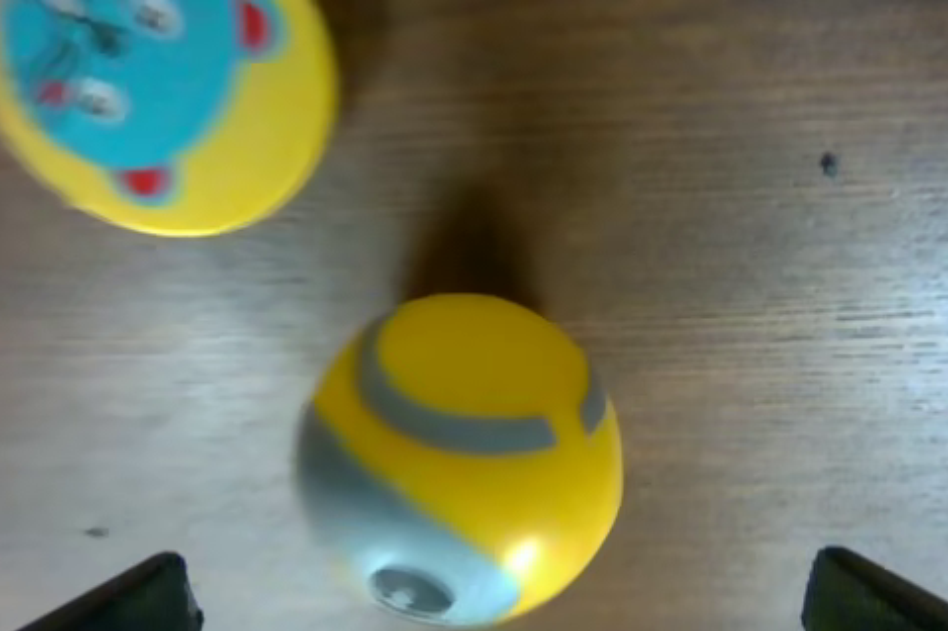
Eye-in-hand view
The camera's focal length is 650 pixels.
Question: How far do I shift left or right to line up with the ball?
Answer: left: 0.6 centimetres

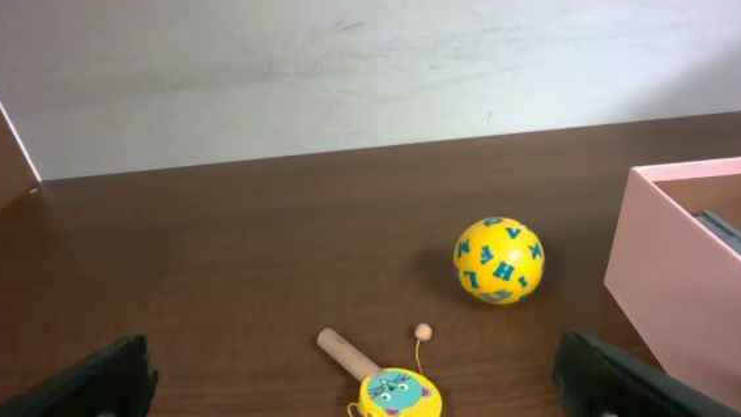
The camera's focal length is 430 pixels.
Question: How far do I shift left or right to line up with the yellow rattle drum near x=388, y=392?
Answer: right: 1.9 centimetres

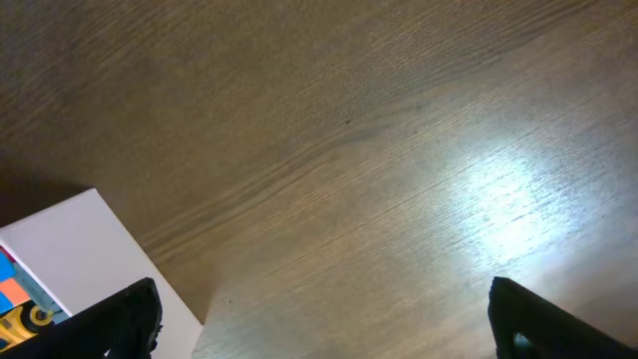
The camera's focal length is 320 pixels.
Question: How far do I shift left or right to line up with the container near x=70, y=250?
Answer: left: 19.6 centimetres

